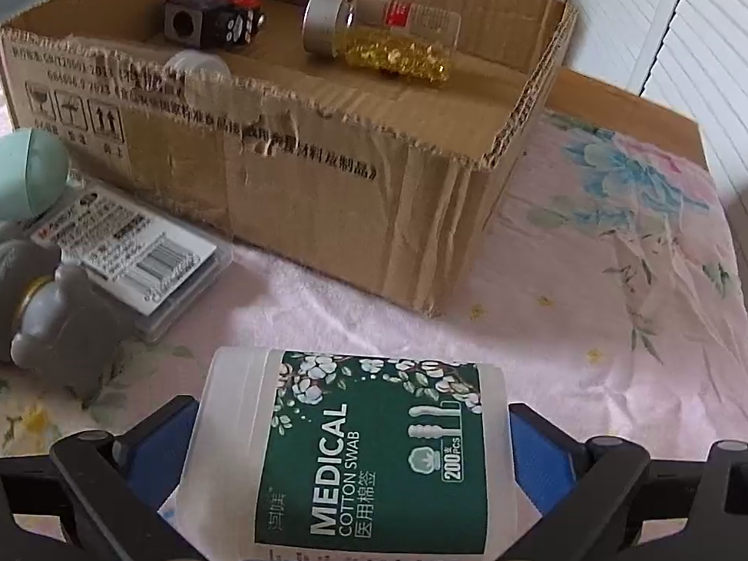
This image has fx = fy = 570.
Suppose a sound pulse were emitted from the camera. Which would it hit later, the silver lid or the grey toy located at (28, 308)?
1) the silver lid
2) the grey toy
1) the silver lid
Suppose this picture is shown in a mirrored, selfie-style preview. Does the silver lid appear on the right or left side of the grey toy?
1) right
2) left
2) left
If the gripper ignored the item closer to the image's top edge, which of the silver lid or the grey toy would it pick?
1) the silver lid
2) the grey toy
2) the grey toy
To nest the silver lid onto the grey toy, which horizontal direction must the silver lid move as the camera sees it: left or right?
1) right
2) left
2) left
